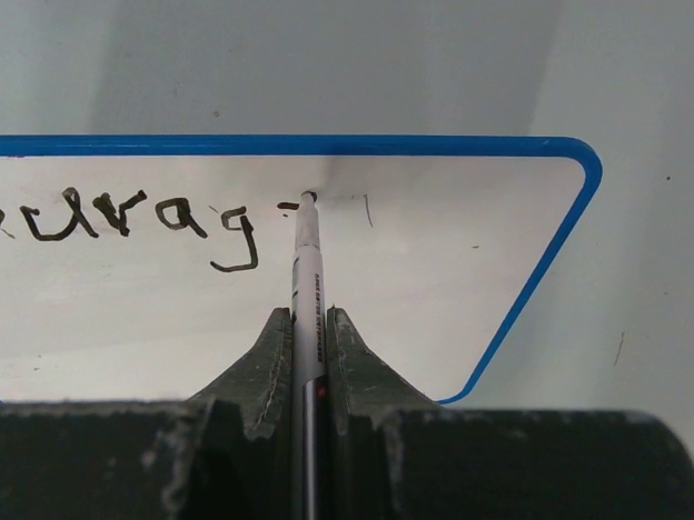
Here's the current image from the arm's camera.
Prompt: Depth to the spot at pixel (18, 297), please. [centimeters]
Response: About 20.4 centimetres.

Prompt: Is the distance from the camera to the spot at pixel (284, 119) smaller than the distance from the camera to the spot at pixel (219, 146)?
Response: No.

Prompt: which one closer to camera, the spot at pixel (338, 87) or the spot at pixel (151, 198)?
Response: The spot at pixel (151, 198).

